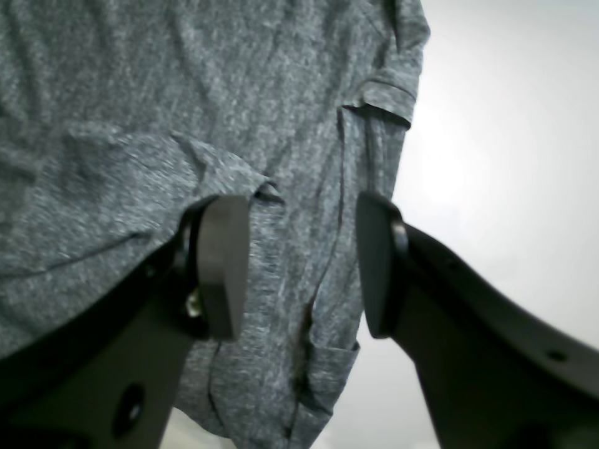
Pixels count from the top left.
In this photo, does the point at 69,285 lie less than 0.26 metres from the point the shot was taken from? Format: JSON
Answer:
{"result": true}
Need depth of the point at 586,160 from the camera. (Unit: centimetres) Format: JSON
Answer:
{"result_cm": 23.6}
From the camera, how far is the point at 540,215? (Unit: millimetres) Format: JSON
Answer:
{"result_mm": 230}
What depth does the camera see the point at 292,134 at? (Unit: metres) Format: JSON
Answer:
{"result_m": 0.222}
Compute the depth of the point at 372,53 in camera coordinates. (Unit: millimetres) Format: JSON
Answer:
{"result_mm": 227}
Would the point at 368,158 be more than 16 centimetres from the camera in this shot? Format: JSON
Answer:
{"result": true}
